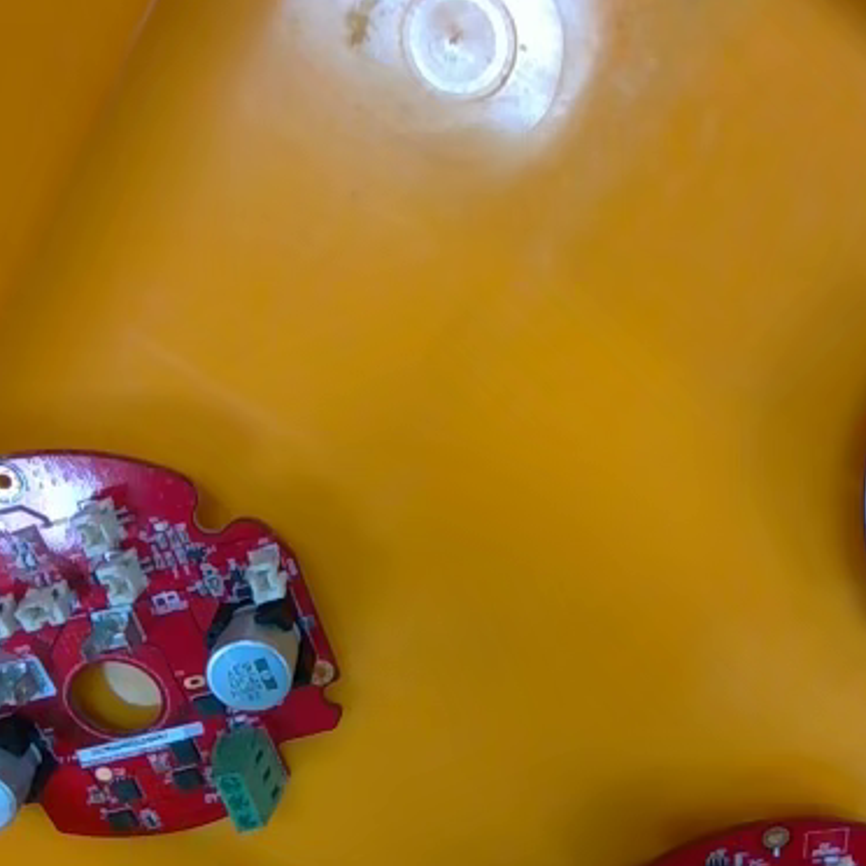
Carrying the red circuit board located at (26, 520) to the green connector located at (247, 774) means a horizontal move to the right in the frame.
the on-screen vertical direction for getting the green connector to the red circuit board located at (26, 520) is up
